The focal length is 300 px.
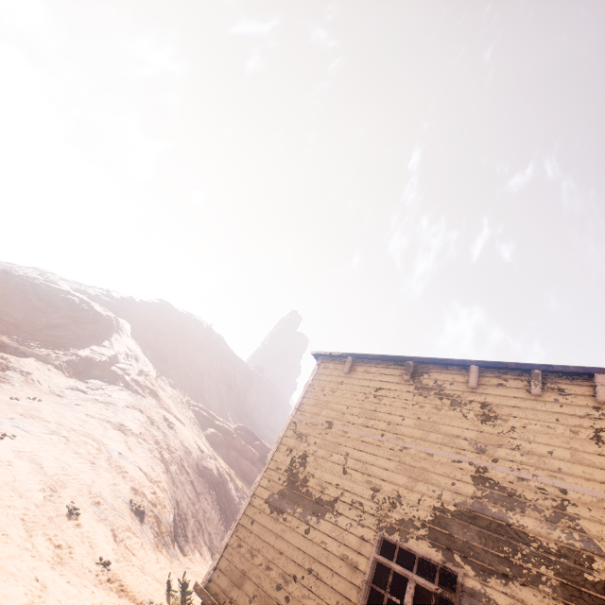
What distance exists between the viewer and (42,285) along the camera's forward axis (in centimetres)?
2864

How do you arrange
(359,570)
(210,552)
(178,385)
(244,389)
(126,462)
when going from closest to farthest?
1. (359,570)
2. (126,462)
3. (210,552)
4. (178,385)
5. (244,389)

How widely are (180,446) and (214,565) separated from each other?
14.3 meters

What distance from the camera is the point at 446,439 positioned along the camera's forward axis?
609cm

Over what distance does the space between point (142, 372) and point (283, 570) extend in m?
24.4

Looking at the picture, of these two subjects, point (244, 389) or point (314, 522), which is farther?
point (244, 389)

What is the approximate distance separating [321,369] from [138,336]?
34.7 metres

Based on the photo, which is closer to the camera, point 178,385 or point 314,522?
point 314,522

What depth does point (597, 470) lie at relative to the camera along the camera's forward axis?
4.66m

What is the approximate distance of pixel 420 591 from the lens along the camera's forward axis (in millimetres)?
9523

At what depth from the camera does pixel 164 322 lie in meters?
43.9

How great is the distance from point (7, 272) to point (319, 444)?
113 feet

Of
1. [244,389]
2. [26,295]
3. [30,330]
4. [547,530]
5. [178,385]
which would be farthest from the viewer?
[244,389]

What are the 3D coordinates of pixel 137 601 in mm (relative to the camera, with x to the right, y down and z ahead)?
(-3809, 6908, 6984)

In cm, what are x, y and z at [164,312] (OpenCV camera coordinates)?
(-2147, 154, 4691)

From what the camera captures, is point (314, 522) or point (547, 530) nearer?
point (547, 530)

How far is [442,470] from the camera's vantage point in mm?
5711

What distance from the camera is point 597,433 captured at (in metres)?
4.98

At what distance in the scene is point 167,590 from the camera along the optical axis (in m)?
8.35

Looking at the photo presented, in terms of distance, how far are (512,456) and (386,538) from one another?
8.77 ft

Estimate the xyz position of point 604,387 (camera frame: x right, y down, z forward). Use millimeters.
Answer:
(5285, 1480, 5293)

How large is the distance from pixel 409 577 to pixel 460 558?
867mm

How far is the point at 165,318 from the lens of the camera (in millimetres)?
45125
